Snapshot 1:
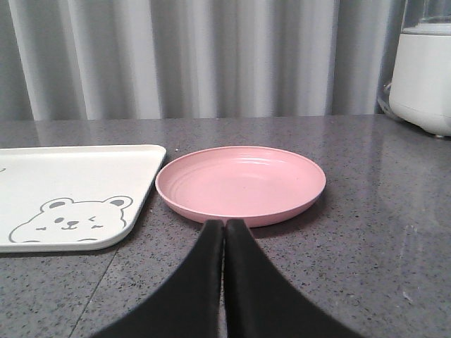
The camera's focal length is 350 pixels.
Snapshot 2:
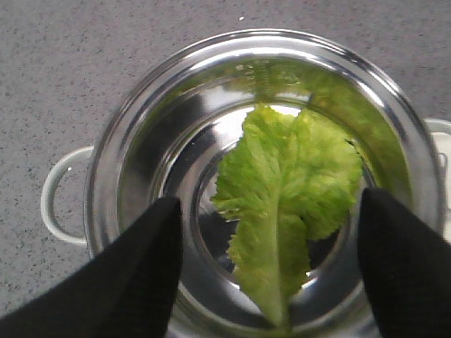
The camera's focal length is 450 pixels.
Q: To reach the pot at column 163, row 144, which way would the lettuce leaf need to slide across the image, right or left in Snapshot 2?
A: left
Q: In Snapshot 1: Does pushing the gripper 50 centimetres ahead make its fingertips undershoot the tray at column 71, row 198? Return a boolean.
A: false
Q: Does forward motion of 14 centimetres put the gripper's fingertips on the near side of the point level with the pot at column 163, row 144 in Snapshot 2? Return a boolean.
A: true
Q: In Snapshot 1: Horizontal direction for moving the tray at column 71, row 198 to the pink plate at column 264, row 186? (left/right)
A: right
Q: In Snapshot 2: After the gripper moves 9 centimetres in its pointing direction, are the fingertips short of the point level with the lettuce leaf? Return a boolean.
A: true
